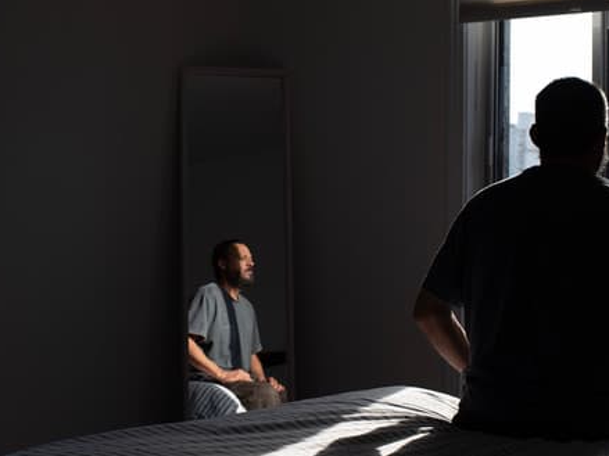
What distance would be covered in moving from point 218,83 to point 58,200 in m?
0.87

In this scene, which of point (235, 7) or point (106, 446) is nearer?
point (106, 446)

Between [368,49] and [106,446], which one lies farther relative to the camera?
[368,49]

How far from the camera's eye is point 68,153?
4.25 meters

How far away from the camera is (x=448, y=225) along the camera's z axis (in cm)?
445

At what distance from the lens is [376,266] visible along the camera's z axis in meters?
4.63

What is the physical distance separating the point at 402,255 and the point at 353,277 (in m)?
0.25

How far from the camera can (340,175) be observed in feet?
15.5

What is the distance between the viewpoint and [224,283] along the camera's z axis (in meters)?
4.61

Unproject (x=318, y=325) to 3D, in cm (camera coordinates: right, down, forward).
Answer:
(6, 40, 478)

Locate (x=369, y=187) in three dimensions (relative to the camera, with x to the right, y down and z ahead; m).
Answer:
(0.26, -0.16, 4.65)

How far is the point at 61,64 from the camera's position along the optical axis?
4.23 meters

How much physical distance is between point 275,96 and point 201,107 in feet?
1.05

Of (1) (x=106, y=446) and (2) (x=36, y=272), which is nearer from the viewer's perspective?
(1) (x=106, y=446)

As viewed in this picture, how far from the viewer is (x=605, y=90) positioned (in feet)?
14.0

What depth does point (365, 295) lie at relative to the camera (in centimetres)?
467

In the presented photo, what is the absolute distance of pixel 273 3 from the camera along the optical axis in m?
4.90

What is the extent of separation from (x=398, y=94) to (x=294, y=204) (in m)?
0.64

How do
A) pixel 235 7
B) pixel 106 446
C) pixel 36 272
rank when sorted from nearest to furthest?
pixel 106 446, pixel 36 272, pixel 235 7

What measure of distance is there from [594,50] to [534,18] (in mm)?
283

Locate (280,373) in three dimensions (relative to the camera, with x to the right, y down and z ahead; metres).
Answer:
(-0.09, 0.58, 4.63)

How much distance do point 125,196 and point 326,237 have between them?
2.79ft

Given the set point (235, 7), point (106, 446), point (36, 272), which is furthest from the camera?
point (235, 7)
